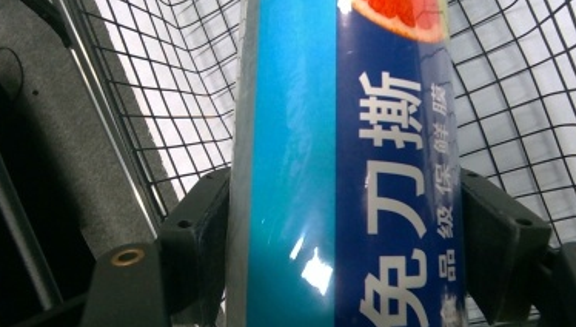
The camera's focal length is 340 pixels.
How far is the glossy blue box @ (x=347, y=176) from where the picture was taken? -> 5.6 cm
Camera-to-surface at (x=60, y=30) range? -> 110.2 cm
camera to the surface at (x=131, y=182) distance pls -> 110.6 cm
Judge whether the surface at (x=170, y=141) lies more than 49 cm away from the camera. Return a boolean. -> False
